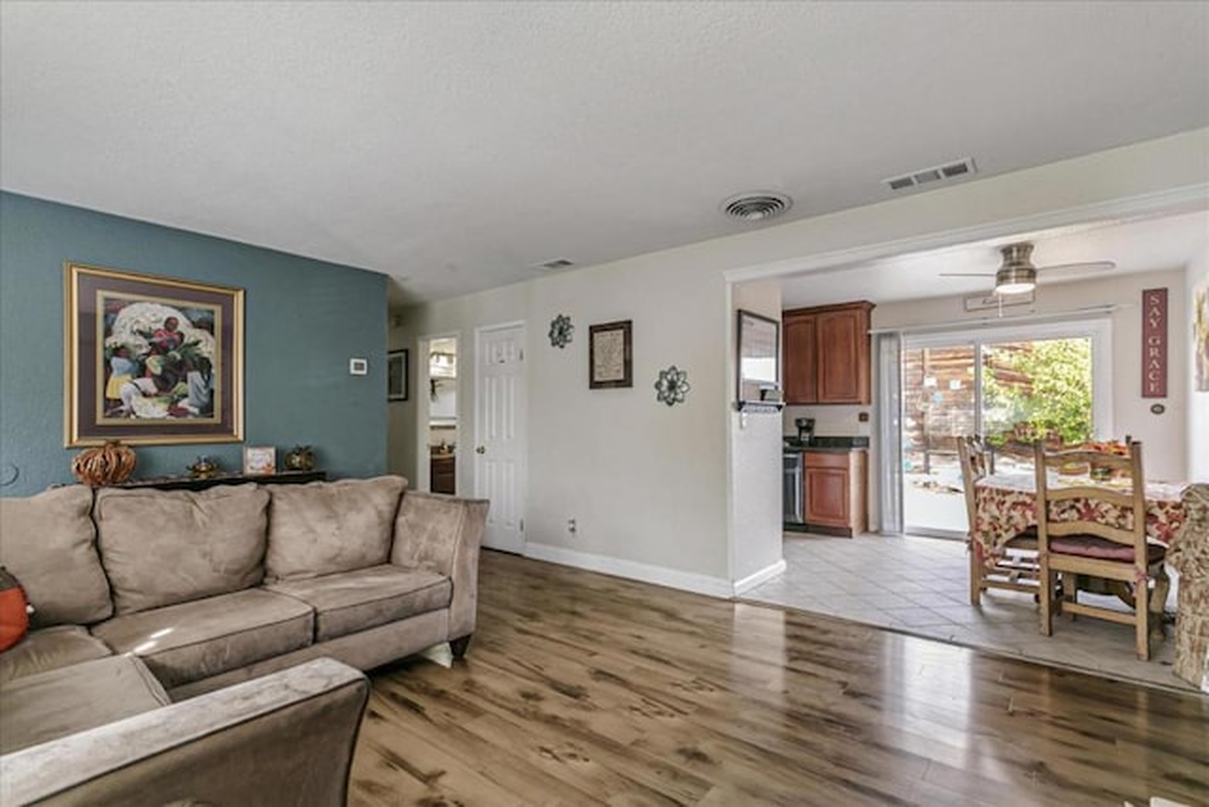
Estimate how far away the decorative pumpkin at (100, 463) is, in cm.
320.7
